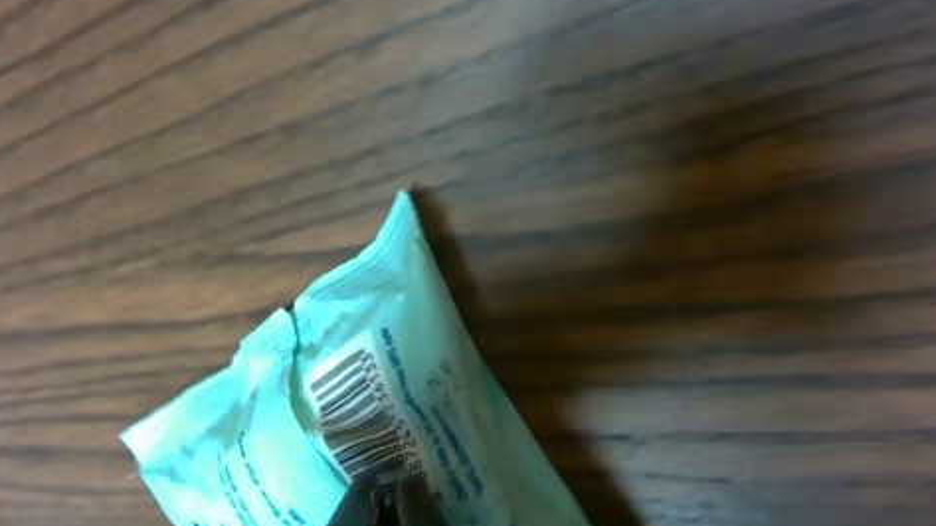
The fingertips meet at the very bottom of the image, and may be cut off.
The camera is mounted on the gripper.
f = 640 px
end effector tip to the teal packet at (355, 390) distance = 1.9 centimetres.
